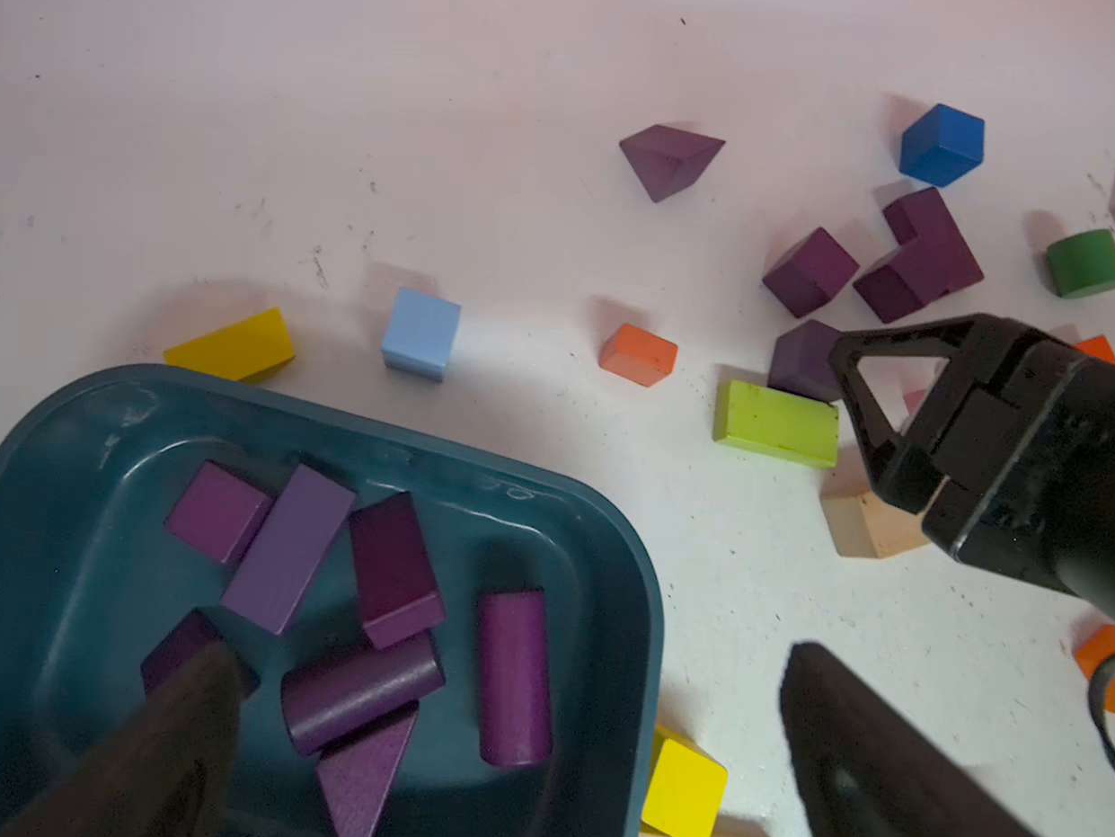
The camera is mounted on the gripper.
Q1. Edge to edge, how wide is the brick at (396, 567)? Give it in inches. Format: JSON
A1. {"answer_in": 1.2}

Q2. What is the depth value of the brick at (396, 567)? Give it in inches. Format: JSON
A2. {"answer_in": 9.6}

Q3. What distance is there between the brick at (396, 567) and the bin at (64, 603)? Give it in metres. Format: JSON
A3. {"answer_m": 0.136}

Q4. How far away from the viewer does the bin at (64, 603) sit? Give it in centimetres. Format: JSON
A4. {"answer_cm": 24.5}

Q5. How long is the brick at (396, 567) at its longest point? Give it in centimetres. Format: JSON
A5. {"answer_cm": 5.5}

